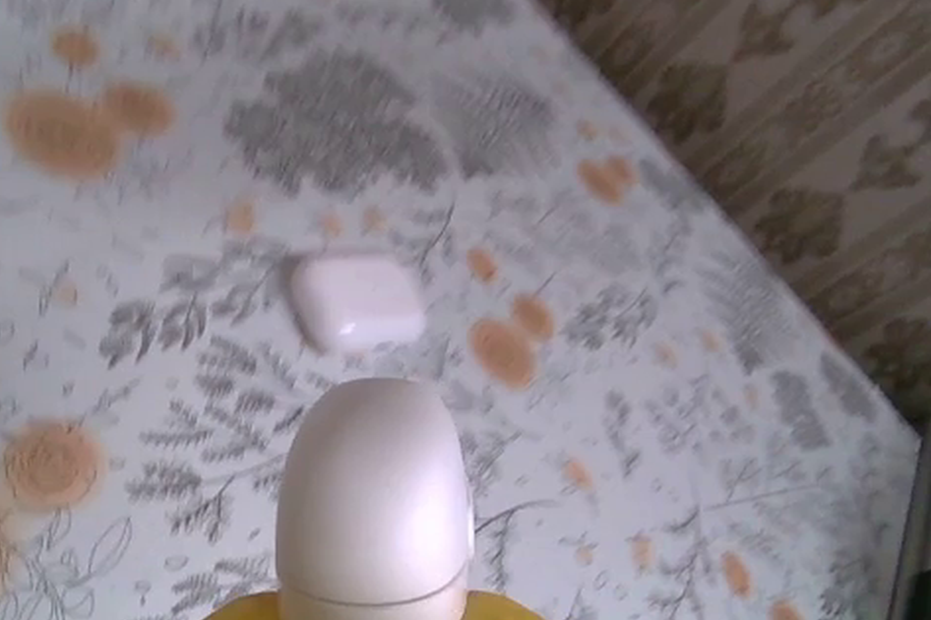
Grasp planning: width of the lid @ column 376, row 532? Measure in meters.
Probably around 0.020 m.
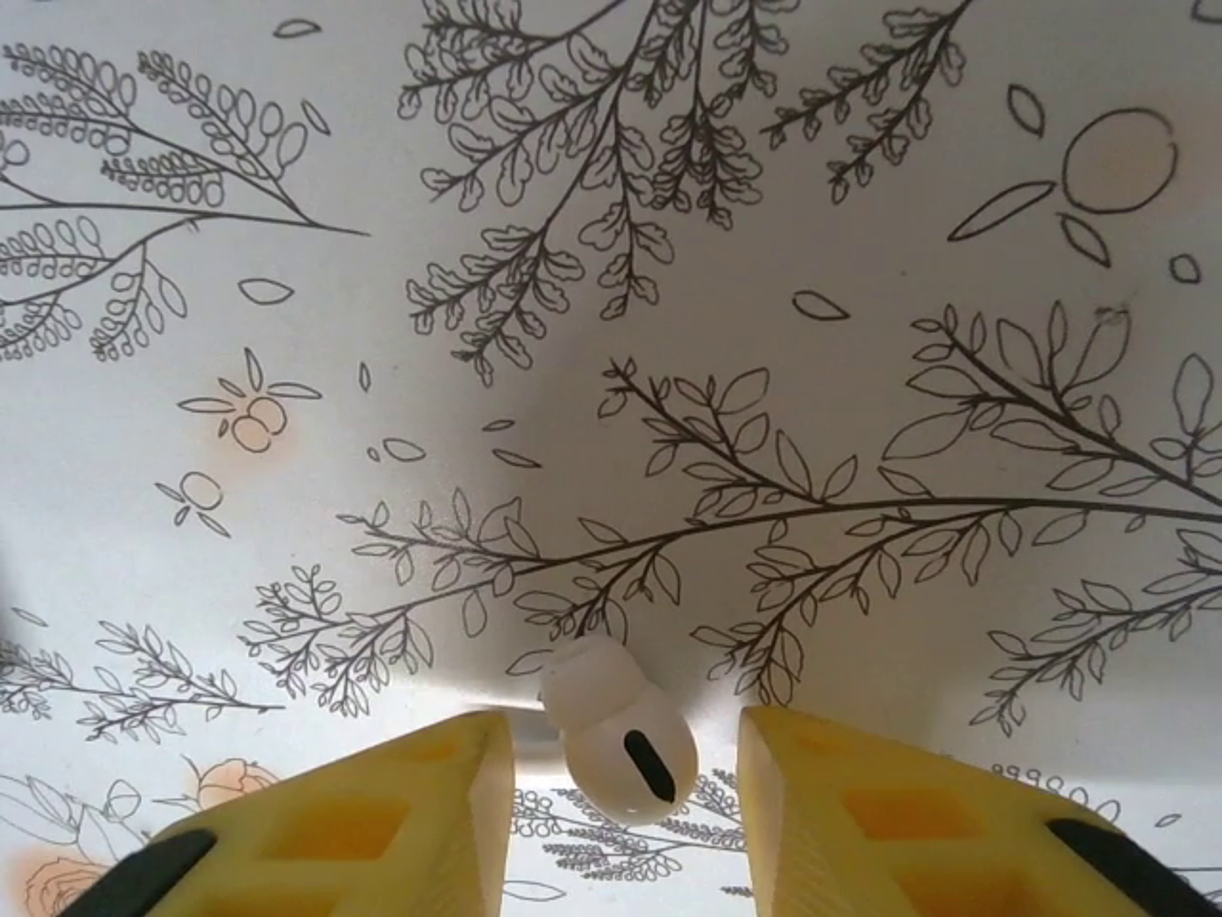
Grasp planning: width of the white plastic earbud @ column 625, row 736? Measure in meters.
Probably around 0.014 m.
